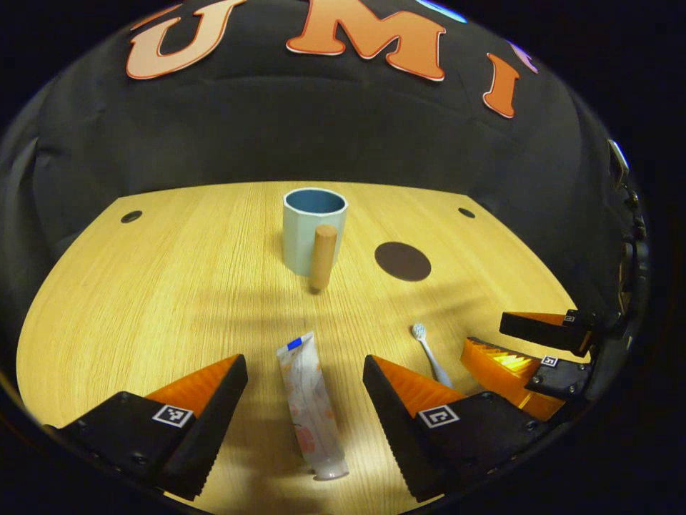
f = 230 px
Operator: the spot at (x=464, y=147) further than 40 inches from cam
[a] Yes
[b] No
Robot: [b] No
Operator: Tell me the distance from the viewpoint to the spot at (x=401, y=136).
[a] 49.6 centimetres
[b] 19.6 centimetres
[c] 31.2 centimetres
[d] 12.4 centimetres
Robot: [a] 49.6 centimetres
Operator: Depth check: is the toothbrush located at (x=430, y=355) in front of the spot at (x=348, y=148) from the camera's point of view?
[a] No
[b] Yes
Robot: [b] Yes
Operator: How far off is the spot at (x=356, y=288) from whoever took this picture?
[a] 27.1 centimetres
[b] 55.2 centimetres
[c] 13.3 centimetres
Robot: [a] 27.1 centimetres
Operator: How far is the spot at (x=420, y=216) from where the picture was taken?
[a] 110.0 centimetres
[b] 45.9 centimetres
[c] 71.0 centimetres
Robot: [b] 45.9 centimetres
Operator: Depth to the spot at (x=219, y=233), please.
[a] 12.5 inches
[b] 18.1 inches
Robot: [a] 12.5 inches
